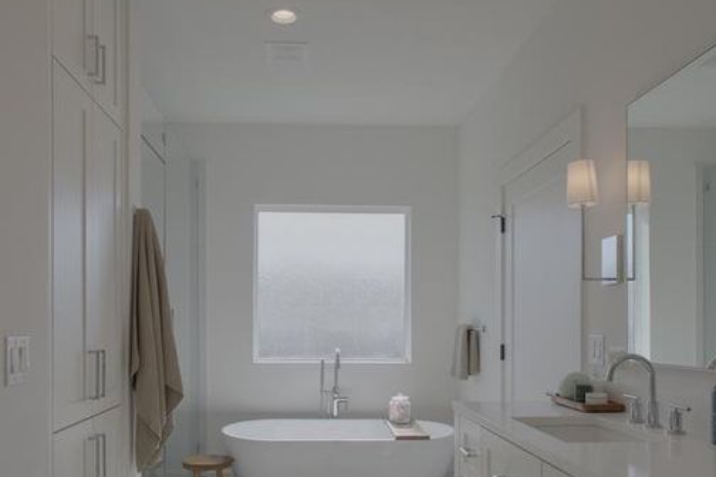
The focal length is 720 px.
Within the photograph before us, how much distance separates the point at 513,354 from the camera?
3.78 metres

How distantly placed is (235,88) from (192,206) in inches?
39.1

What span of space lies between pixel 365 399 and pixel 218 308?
1.21 m

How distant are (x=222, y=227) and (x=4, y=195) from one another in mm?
3293

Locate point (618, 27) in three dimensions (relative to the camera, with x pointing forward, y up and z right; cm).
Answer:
(255, 72, 89)

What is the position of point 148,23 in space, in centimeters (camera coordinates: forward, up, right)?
(334, 100, -98)

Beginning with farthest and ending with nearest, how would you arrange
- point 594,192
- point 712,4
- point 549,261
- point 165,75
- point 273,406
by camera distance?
point 273,406 → point 165,75 → point 549,261 → point 594,192 → point 712,4

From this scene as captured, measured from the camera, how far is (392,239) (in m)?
5.20

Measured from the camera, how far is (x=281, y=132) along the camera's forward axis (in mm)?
5077

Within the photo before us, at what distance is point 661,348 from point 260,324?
327cm

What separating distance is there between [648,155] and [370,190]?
2.95 m

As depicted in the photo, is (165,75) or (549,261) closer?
(549,261)

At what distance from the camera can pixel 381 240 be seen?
5194mm

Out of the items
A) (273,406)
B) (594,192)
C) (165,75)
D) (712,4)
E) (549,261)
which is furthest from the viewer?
(273,406)

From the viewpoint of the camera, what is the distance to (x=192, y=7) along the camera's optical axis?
317cm

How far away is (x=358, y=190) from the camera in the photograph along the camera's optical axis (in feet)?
16.8

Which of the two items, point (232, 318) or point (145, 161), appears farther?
point (232, 318)

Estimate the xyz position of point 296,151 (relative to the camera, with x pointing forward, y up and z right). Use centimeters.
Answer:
(508, 61, -44)

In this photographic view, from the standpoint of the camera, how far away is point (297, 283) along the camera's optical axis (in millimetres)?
5103

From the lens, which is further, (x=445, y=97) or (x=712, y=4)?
(x=445, y=97)

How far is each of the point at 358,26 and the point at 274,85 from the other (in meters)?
0.98

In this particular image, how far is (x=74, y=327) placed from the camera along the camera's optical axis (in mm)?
2197

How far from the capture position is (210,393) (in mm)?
4829
